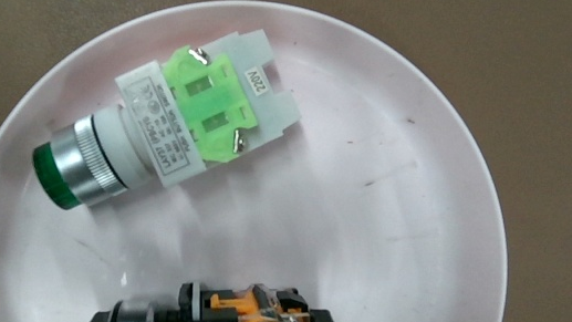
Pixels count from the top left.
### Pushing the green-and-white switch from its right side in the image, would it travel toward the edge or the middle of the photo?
the edge

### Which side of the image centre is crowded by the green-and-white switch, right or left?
left

